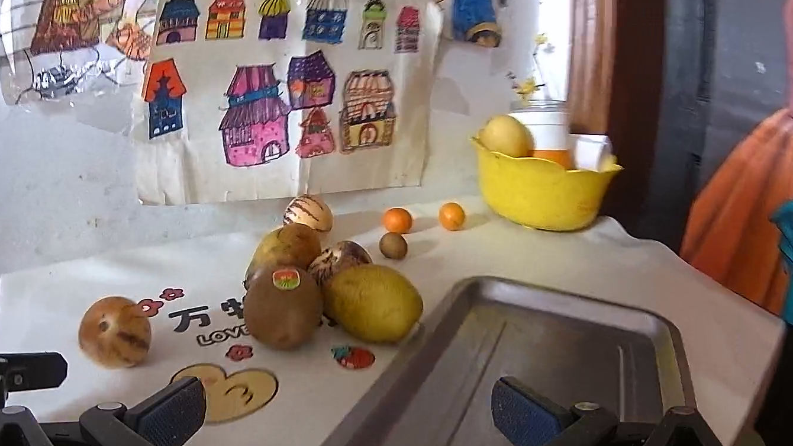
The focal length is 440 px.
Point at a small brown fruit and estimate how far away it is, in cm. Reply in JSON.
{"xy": [114, 337], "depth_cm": 25.3}
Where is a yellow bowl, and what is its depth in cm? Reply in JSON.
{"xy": [535, 192], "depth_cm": 49.0}
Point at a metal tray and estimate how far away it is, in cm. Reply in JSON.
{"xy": [420, 436], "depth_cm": 23.4}
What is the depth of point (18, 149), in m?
0.34
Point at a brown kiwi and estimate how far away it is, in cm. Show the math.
Location: (282, 299)
Edges: (283, 266), (283, 349)
Span in the image = 349 - 266 = 83 px
Physical span ≈ 5.6 cm
Distance from the camera = focal length * physical span / span in the image = 440 * 5.6 / 83 = 29.7 cm
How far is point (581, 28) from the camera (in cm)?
51.7
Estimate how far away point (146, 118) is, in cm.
40.0
